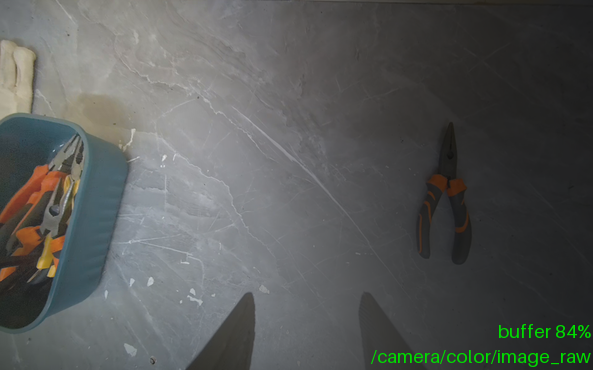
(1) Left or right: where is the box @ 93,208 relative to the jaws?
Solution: I'd say left.
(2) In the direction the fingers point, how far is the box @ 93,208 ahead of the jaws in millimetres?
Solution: Around 164 mm forward.
